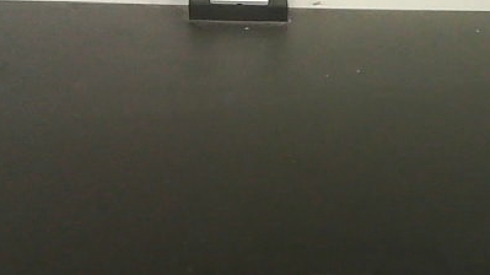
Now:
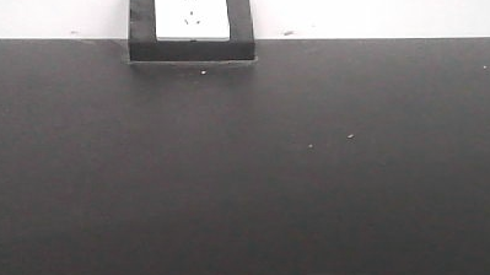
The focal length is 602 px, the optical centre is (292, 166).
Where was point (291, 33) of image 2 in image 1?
[319, 3]
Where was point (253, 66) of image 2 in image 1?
[286, 27]
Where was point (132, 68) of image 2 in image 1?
[190, 25]
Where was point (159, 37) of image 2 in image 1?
[212, 0]
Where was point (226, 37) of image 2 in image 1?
[265, 2]
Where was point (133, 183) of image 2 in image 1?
[195, 91]
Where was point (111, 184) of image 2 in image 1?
[179, 91]
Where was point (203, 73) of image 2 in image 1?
[245, 30]
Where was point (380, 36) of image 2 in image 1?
[393, 8]
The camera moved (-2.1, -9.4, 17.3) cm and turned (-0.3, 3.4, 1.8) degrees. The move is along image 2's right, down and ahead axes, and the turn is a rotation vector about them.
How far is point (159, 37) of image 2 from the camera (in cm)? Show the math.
Match in image 1: (212, 0)
Lens distortion: small
With the camera's turn undone = (212, 0) rotated by (0.3, -3.4, -1.8) degrees = (170, -2)
Disparity in y = -2 - 37 = -39 px
Pixels from centre = -2 - 166 = -168 px
Depth = (focal length * move down - pixels from centre * move ahead) / disparity = (602 * (-9.4) - (-168) * 17.3) / (-39) = (-5658.8 - (-2906.4)) / (-39) = -2752.4 / (-39) = 70.6 cm
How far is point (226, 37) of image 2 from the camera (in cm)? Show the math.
Match in image 1: (265, 2)
Lens distortion: small
With the camera's turn undone = (265, 2) rotated by (0.3, -3.4, -1.8) degrees = (224, -1)
Disparity in y = -1 - 37 = -38 px
Pixels from centre = -1 - 166 = -167 px
Depth = (focal length * move down - pixels from centre * move ahead) / disparity = (602 * (-9.4) - (-167) * 17.3) / (-38) = (-5658.8 - (-2889.1)) / (-38) = -2769.7 / (-38) = 72.9 cm
